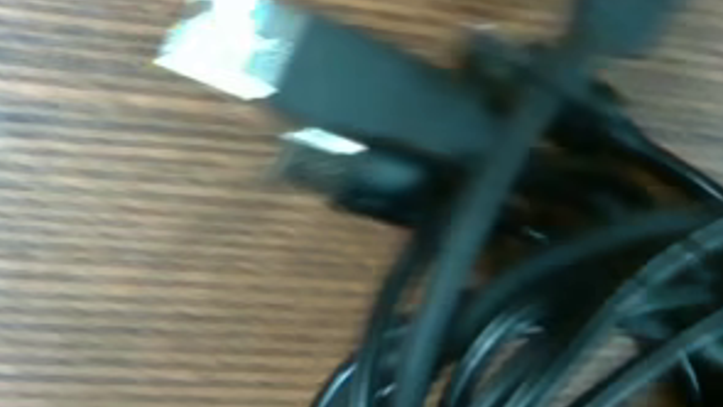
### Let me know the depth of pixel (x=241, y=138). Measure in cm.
~11.0 cm

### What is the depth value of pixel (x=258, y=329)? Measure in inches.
~4.4 in

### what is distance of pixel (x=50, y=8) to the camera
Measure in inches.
~4.2 in

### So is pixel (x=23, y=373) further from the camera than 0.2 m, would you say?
No

